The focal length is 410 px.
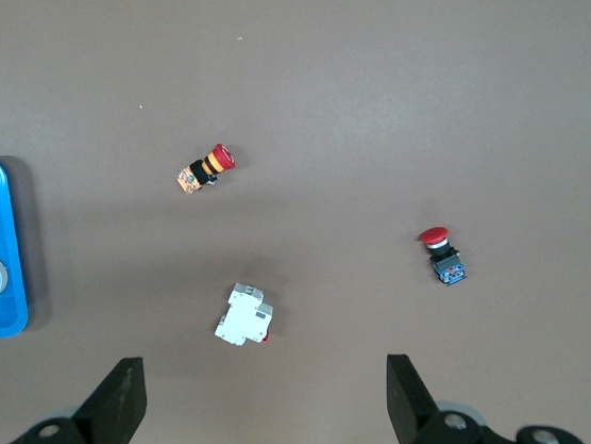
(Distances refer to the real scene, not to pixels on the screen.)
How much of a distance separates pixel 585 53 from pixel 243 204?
51.5 cm

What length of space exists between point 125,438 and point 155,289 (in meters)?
0.51

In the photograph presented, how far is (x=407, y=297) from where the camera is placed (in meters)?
0.62

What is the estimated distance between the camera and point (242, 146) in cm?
58.0

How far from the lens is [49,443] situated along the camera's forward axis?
0.10 metres

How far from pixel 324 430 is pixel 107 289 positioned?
0.40m

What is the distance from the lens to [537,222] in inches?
23.49

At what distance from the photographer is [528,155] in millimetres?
580

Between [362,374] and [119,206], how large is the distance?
1.462 feet

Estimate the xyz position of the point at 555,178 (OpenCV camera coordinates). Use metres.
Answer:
(0.372, -0.063, 0.586)

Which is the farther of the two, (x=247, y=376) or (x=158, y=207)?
(x=247, y=376)

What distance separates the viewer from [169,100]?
57.0 cm

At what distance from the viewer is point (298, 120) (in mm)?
574

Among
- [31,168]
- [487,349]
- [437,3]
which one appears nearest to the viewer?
[437,3]

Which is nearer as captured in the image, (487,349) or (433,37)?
(433,37)

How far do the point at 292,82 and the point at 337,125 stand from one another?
8.5cm

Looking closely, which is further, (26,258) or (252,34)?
(26,258)

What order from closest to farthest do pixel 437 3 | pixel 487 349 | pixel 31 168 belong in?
pixel 437 3
pixel 31 168
pixel 487 349

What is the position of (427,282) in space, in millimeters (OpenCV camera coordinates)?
(197, 90, 614)

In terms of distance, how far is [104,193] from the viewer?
0.59m

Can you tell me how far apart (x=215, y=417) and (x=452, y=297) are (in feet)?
1.36

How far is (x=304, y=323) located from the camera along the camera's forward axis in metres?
0.63

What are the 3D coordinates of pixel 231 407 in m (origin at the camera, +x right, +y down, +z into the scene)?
(-0.101, 0.291, 0.650)
